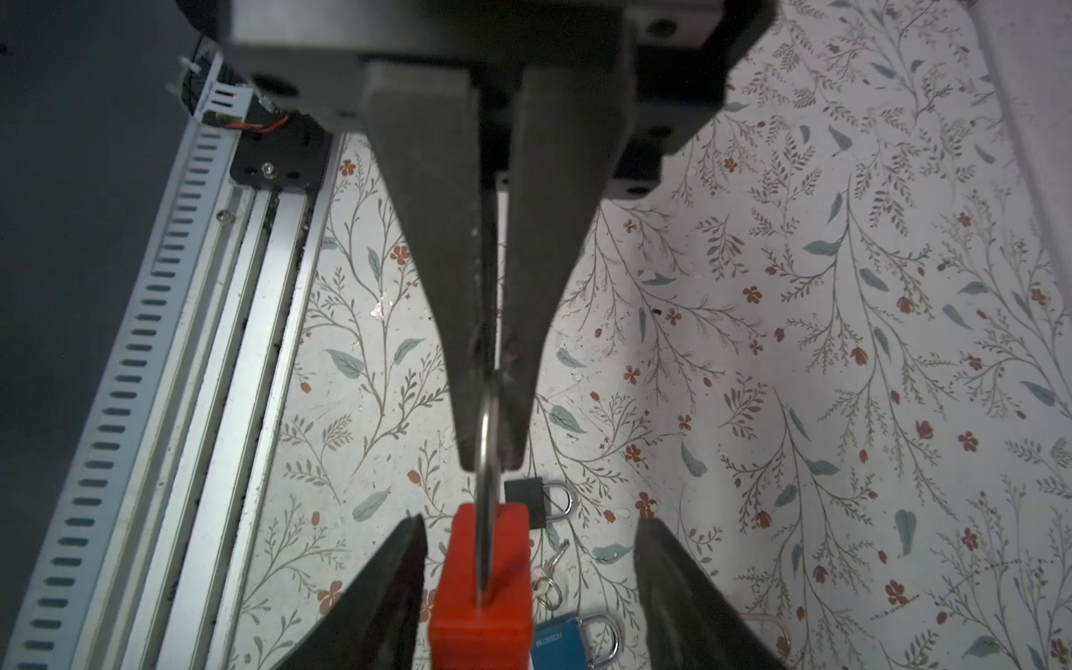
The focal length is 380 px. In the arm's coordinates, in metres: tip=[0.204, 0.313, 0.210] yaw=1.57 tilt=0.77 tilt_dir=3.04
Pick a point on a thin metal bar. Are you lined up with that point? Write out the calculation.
Thin metal bar: at (229, 612)
Spot straight below the gripper: (528, 537)
Error right in the picture: about -0.179 m
Error up in the picture: about -0.075 m
Picture right, in the arm's axes = (cos(yaw), sin(yaw)) = (cos(1.57), sin(1.57)) = (0.001, 1.000)
Picture up, in the arm's axes = (-sin(yaw), cos(yaw)) = (-1.000, 0.001)
Move = error right * picture right + error up * picture up = -0.179 * (0.001, 1.000) + (-0.075) * (-1.000, 0.001) = (0.075, -0.179) m
Target = tip + move = (0.204, 0.313) + (0.075, -0.179) = (0.279, 0.134) m
Length of the move = sqrt(0.075^2 + (-0.179)^2) = 0.194 m
Lined up (within 0.02 m)? 0.194 >= 0.02, so no
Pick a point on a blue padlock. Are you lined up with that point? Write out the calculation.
Blue padlock: at (563, 645)
Spot straight below the gripper: (528, 537)
Error right in the picture: about 0.039 m
Error up in the picture: about -0.097 m
Picture right, in the arm's axes = (cos(yaw), sin(yaw)) = (cos(1.57), sin(1.57)) = (0.001, 1.000)
Picture up, in the arm's axes = (-sin(yaw), cos(yaw)) = (-1.000, 0.001)
Move = error right * picture right + error up * picture up = 0.039 * (0.001, 1.000) + (-0.097) * (-1.000, 0.001) = (0.097, 0.039) m
Target = tip + move = (0.204, 0.313) + (0.097, 0.039) = (0.301, 0.352) m
Length of the move = sqrt(0.097^2 + 0.039^2) = 0.105 m
Lined up (within 0.02 m)? 0.105 >= 0.02, so no
